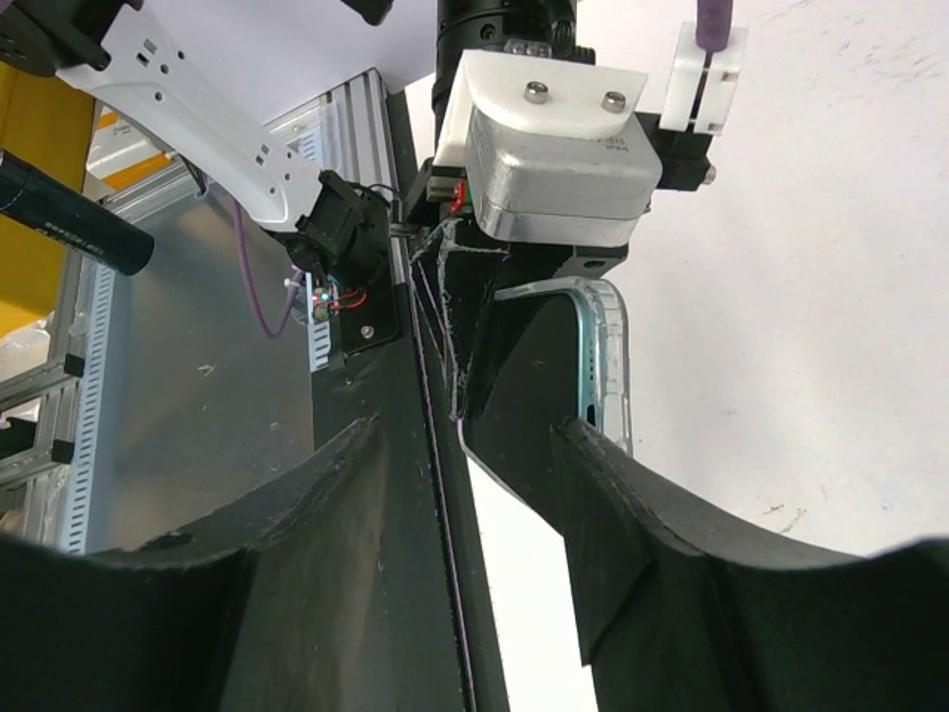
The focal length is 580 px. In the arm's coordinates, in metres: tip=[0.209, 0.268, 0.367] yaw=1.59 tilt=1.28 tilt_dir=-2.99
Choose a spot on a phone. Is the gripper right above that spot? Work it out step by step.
Phone: at (552, 367)
Spot straight below the gripper: (534, 466)
Gap right in the picture ≈ 0.013 m
Gap up in the picture ≈ 0.026 m
Picture right, in the arm's axes = (cos(yaw), sin(yaw)) = (cos(1.59), sin(1.59)) = (-0.019, 1.000)
Picture up, in the arm's axes = (-sin(yaw), cos(yaw)) = (-1.000, -0.019)
Move = gap right × picture right + gap up × picture up = 0.013 × (-0.019, 1.000) + 0.026 × (-1.000, -0.019) = (-0.026, 0.013) m
Goal = tip + move = (0.209, 0.268) + (-0.026, 0.013) = (0.183, 0.281) m
Distance to move = √((-0.026)² + 0.013²) = 0.029 m
Lined up (within 0.02 m)? 0.029 ≥ 0.02, so no
